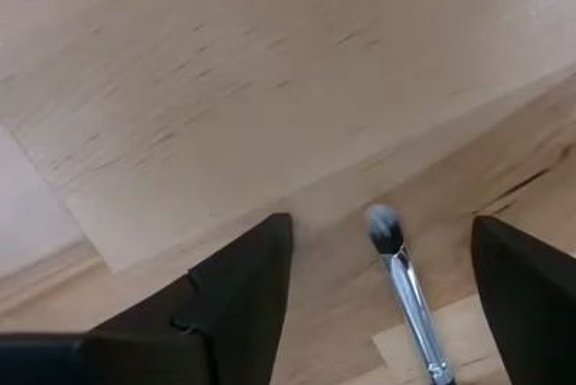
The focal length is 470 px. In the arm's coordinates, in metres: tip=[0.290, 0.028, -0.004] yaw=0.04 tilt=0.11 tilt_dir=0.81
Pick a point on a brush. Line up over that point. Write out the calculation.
Brush: pixel (383, 222)
Going straight down, the gripper lands at: (380, 241)
Error right in the picture ≈ -0.002 m
Error up in the picture ≈ 0.008 m
Picture right, in the arm's axes = (cos(yaw), sin(yaw)) = (cos(0.04), sin(0.04)) = (0.999, 0.040)
Picture up, in the arm's axes = (-sin(yaw), cos(yaw)) = (-0.040, 0.999)
Move = error right * picture right + error up * picture up = -0.002 * (0.999, 0.040) + 0.008 * (-0.040, 0.999) = (-0.002, 0.008) m
Goal = tip + move = (0.290, 0.028) + (-0.002, 0.008) = (0.288, 0.036) m
Length of the move = sqrt((-0.002)^2 + 0.008^2) = 0.008 m
Lined up before moving (within 0.02 m)? 0.008 < 0.02, so yes
